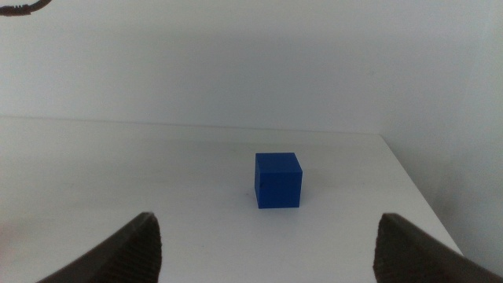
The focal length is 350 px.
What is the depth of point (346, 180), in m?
0.501
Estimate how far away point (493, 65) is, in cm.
54.6
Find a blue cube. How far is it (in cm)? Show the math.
Location: (278, 171)
Edges: (278, 153), (278, 207)
Size in pixels = 207 - 153 = 54 px
True size: about 6.8 cm
Depth = focal length * true size / size in pixels = 350 * 6.8 / 54 = 44.1 cm
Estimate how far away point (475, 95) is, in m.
0.587
